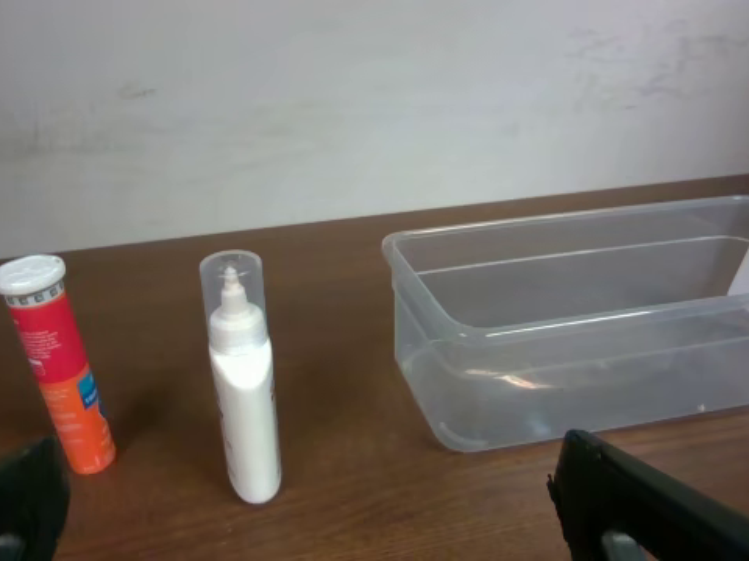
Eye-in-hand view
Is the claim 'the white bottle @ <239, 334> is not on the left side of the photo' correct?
no
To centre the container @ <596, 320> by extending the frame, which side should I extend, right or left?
right
